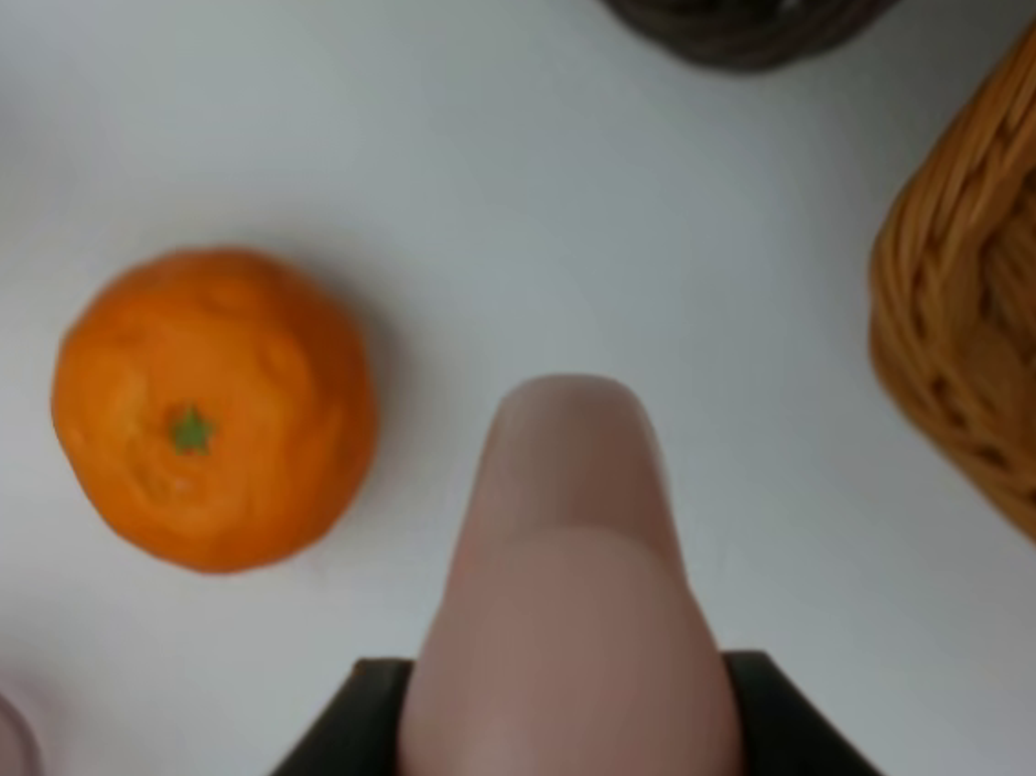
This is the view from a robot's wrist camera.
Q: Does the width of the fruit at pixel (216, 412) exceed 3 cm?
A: yes
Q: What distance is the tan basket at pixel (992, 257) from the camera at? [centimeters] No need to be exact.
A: approximately 27 cm
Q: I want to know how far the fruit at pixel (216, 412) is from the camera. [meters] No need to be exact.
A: approximately 0.24 m
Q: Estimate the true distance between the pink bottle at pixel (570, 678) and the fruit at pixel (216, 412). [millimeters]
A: approximately 163 mm
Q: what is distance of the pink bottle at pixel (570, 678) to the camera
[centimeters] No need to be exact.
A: approximately 9 cm
